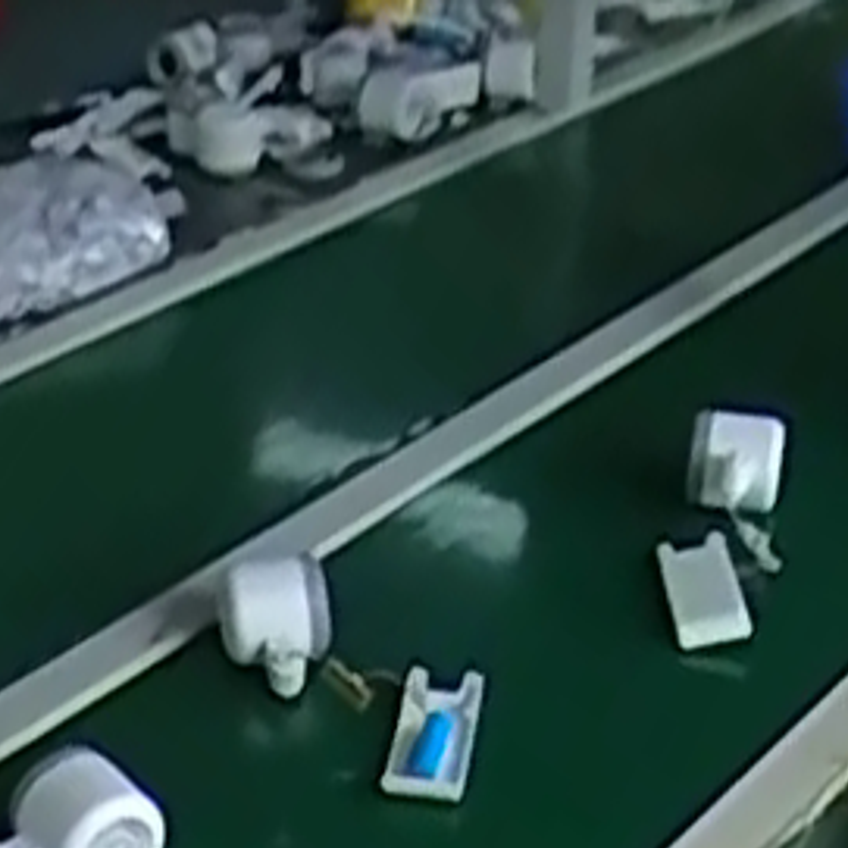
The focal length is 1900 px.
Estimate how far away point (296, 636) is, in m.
0.967
